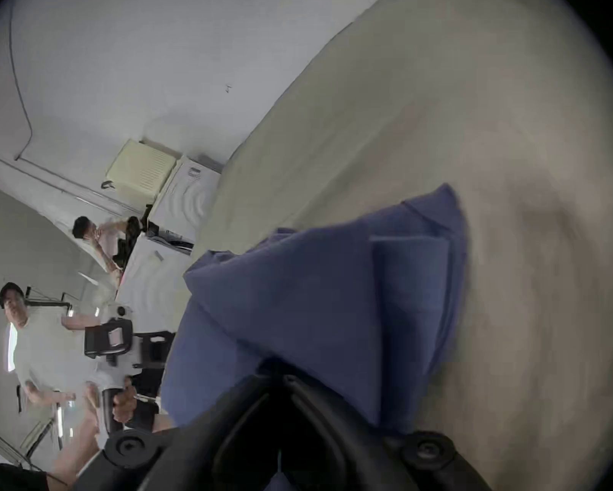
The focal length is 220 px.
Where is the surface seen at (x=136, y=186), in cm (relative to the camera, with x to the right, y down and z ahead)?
(-115.4, -43.9, 115.6)

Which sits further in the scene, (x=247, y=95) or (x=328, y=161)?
(x=247, y=95)

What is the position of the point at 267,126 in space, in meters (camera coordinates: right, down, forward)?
(-0.118, -0.391, 0.639)

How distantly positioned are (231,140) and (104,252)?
111.2 cm

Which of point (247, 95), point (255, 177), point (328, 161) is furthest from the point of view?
point (247, 95)

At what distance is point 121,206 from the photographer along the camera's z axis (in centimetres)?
158.4

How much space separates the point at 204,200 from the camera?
131.0cm

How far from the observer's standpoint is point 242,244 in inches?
11.42

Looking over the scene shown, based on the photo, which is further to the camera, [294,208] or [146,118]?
[146,118]

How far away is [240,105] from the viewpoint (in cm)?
104.3

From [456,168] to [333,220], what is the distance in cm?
8.3

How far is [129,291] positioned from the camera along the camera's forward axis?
2.949ft

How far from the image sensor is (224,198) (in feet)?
2.26

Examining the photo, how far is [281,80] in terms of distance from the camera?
881 millimetres

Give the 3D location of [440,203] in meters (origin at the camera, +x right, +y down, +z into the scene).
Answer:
(0.062, -0.020, 0.087)

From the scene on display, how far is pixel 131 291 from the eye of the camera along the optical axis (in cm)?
90.6

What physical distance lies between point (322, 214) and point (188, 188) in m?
1.40

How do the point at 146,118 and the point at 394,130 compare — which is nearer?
the point at 394,130

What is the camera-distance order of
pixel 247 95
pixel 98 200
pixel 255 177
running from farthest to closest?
pixel 98 200, pixel 247 95, pixel 255 177

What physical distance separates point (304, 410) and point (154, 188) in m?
1.64

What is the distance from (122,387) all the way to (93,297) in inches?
50.70

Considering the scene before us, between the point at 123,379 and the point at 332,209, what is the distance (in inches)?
13.23

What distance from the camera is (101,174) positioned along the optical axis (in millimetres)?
1399
